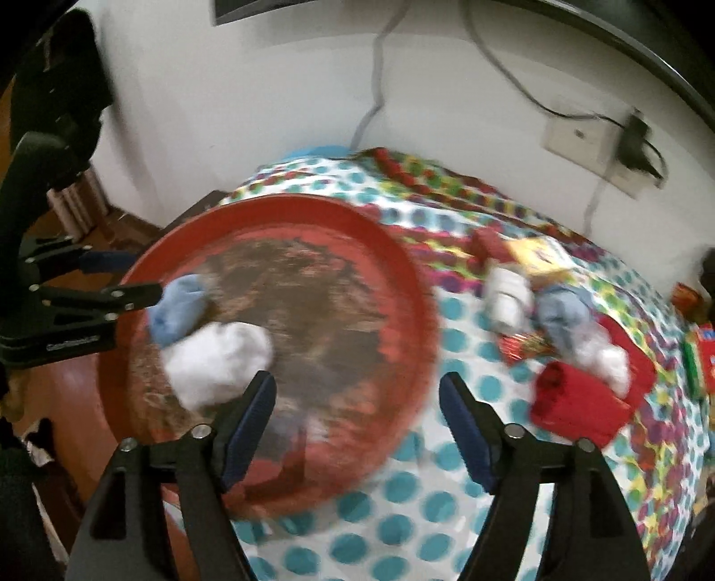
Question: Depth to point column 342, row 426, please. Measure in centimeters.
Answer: 18.5 centimeters from the camera.

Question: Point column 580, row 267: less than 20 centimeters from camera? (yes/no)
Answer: No

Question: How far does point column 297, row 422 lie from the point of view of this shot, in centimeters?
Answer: Maybe 18.6 centimeters.

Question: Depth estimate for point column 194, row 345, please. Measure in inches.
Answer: About 6.8 inches.

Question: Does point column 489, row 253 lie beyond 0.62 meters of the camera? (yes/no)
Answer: No

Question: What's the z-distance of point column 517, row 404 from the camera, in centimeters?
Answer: Maybe 18.9 centimeters.

